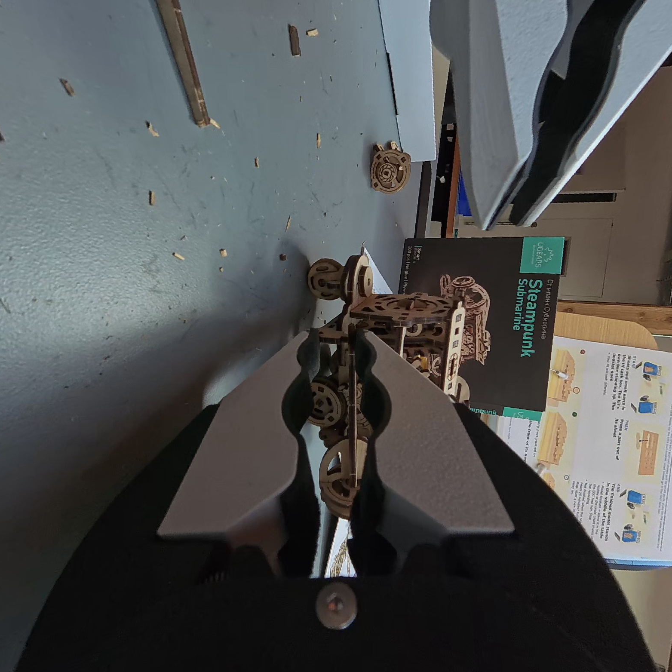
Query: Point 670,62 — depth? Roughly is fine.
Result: 164 in or so.
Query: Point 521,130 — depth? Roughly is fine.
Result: 4 in or so.
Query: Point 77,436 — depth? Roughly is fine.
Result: 3 in or so.
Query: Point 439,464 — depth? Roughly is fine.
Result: 3 in or so.
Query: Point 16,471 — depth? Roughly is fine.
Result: 3 in or so.
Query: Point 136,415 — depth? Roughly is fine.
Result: 4 in or so.
